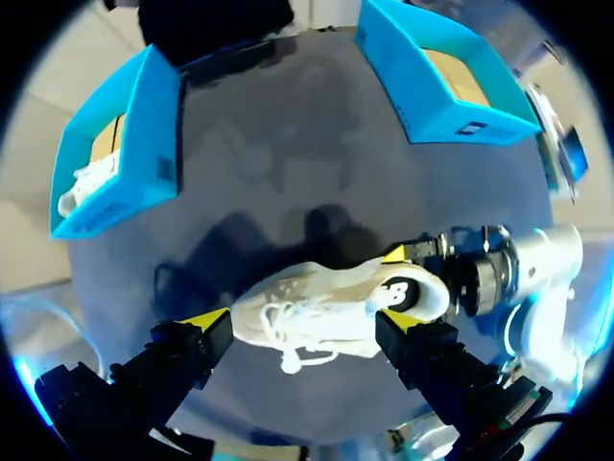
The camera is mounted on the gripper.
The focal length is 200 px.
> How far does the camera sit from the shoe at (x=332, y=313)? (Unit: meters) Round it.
0.20 m
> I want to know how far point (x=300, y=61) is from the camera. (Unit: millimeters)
293 mm
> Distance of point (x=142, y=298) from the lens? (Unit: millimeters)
300 mm
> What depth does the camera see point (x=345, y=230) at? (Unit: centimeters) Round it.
30 cm
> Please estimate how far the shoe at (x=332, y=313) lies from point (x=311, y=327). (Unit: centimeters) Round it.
3 cm
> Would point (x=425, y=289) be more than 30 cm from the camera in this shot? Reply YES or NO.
NO
